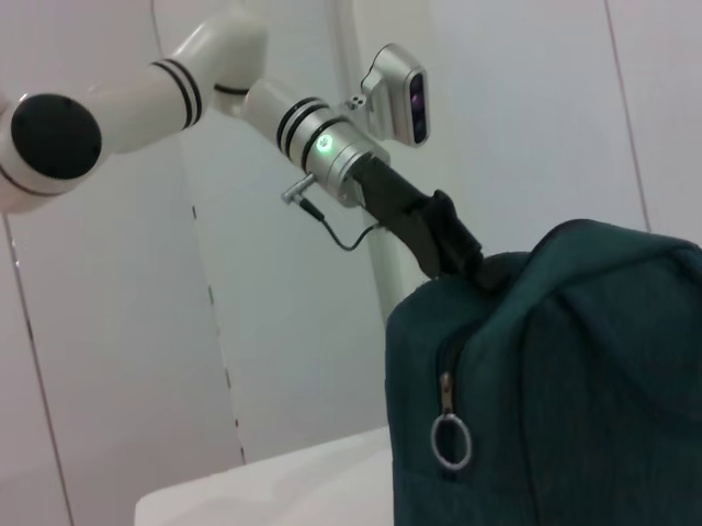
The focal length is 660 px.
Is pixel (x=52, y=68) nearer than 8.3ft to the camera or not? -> Yes.
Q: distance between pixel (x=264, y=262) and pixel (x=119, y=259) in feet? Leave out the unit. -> 1.0
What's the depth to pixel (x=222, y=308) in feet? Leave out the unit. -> 5.0
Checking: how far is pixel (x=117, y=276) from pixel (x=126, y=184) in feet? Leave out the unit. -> 0.7
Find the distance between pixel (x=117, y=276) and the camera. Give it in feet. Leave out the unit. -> 4.8
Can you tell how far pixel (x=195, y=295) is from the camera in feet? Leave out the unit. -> 5.0
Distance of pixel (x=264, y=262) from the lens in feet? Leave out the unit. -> 5.0
